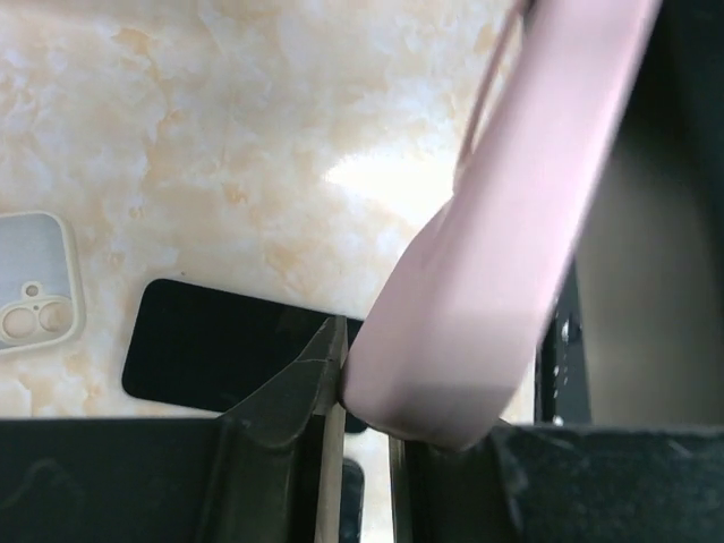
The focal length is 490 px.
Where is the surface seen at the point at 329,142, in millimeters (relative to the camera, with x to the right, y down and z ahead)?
(-21, -84, 320)

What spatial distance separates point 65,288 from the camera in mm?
276

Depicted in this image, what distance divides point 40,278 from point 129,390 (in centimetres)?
8.1

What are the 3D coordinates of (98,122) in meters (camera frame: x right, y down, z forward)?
(-0.157, -0.088, 0.290)

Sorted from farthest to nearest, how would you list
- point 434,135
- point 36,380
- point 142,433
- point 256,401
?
1. point 434,135
2. point 36,380
3. point 256,401
4. point 142,433

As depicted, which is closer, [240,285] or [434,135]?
[240,285]

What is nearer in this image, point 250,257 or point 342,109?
point 250,257

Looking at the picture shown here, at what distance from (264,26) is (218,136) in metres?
0.081

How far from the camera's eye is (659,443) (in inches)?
1.32

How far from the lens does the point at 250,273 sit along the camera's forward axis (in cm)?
30.0

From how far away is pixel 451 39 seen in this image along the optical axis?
1.140 feet

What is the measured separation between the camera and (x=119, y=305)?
282 mm

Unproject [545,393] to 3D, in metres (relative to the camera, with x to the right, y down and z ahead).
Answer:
(0.126, 0.084, 0.334)

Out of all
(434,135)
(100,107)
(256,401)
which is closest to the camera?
(256,401)

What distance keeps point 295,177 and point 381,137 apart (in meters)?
0.065

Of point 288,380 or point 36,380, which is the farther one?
point 36,380

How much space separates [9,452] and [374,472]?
0.964 feet

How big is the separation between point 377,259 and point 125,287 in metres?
0.153

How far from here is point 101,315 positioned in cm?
28.0

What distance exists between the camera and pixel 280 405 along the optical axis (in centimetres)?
8.4

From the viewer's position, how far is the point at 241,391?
0.937 ft

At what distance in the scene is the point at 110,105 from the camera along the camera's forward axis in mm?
293

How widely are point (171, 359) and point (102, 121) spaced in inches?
5.81
